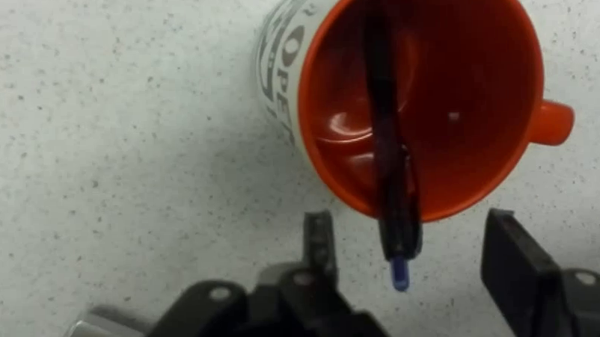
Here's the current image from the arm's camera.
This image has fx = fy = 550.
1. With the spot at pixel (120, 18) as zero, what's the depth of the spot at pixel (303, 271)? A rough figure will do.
-11 cm.
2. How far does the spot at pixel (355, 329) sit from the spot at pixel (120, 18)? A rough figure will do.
19 cm.
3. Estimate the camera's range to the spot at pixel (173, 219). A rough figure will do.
26 cm.
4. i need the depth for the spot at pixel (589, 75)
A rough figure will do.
29 cm.
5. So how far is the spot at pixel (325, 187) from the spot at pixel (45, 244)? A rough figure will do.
14 cm.
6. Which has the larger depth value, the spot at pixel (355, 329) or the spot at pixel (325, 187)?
The spot at pixel (325, 187).
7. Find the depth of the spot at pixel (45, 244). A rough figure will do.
25 cm.
